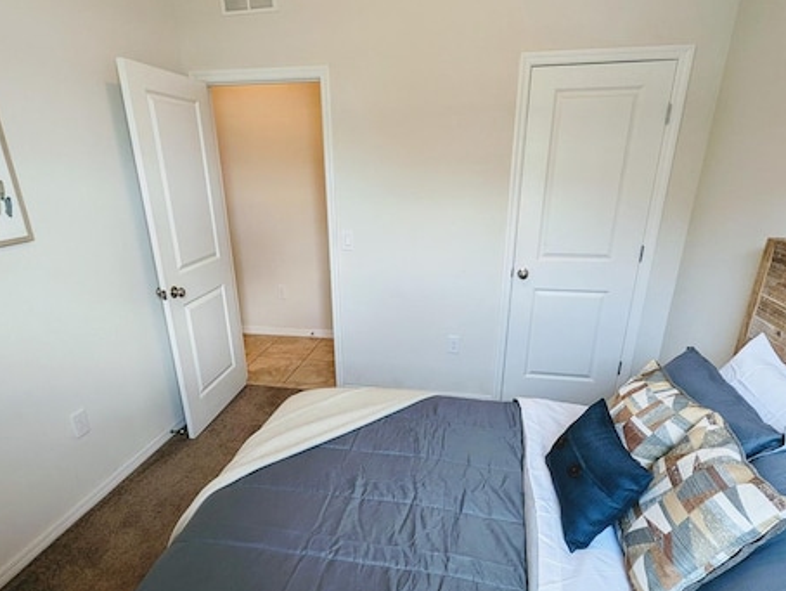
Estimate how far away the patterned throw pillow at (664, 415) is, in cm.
127.4
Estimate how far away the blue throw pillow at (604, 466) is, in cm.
118.2
